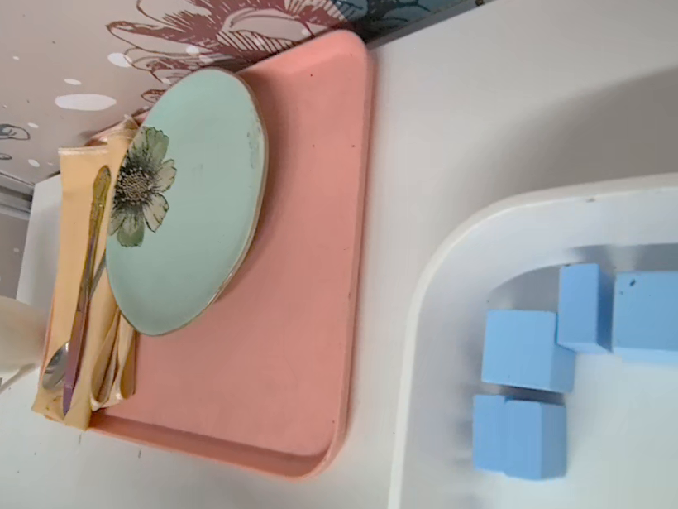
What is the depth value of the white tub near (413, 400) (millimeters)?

225

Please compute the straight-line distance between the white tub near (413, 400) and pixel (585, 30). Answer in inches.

7.5

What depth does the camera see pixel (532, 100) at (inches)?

11.6

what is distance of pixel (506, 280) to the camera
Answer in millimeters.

252

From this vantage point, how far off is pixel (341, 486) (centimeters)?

31.1

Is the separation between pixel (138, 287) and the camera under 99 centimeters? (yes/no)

yes

